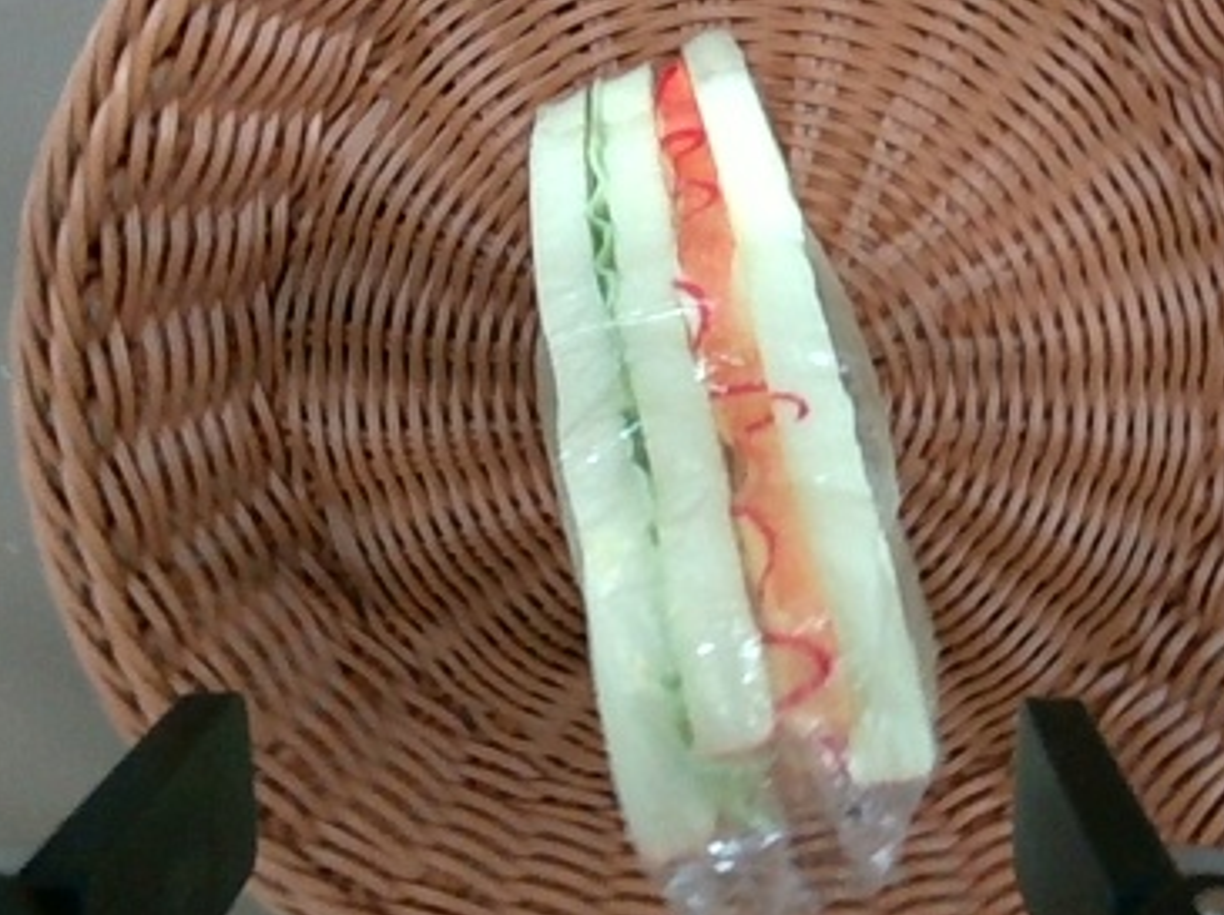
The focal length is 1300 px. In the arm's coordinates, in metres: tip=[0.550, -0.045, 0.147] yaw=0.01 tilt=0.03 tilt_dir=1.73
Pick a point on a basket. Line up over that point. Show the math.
Basket: pixel (1121, 108)
Where the gripper would land: (659, 620)
Gap right in the picture ≈ 0.096 m
Gap up in the picture ≈ 0.077 m
Picture right, in the arm's axes = (cos(yaw), sin(yaw)) = (cos(0.01), sin(0.01)) = (1.000, 0.010)
Picture up, in the arm's axes = (-sin(yaw), cos(yaw)) = (-0.010, 1.000)
Move = gap right * picture right + gap up * picture up = 0.096 * (1.000, 0.010) + 0.077 * (-0.010, 1.000) = (0.095, 0.078) m
New position = tip + move = (0.550, -0.045) + (0.095, 0.078) = (0.645, 0.033) m
Length of the move = sqrt(0.095^2 + 0.078^2) = 0.123 m
Lined up before the move (within 0.02 m)? 0.123 >= 0.02, so no
